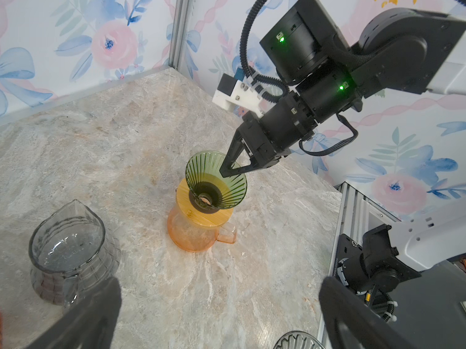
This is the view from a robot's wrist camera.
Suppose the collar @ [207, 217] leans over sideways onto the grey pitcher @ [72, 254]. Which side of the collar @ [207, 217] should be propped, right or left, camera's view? left
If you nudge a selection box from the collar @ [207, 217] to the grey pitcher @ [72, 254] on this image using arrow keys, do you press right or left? left
